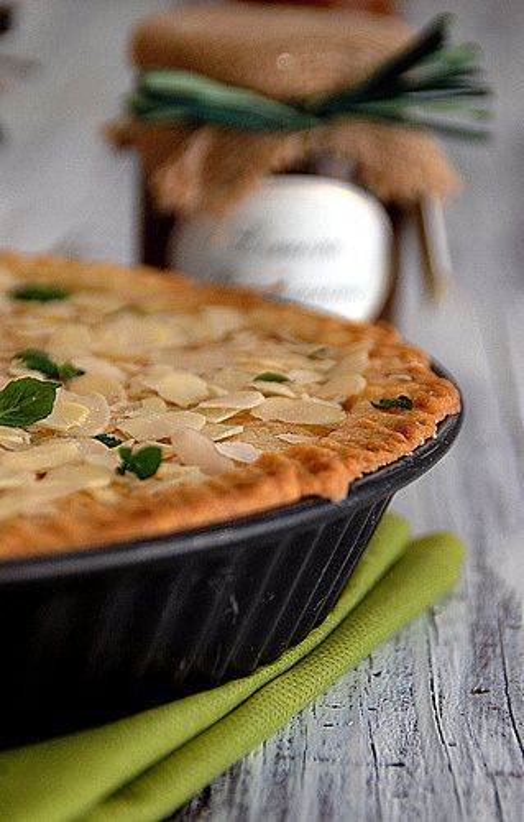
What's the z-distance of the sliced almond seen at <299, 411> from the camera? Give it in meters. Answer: ~0.459 m
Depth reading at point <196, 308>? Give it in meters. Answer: ~0.542 m
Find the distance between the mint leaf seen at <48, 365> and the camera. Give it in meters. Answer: ~0.480 m
